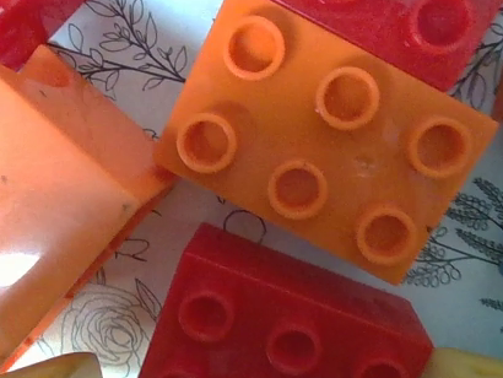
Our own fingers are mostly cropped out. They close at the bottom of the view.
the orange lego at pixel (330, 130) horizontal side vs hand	Right
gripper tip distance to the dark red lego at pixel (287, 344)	0.5in
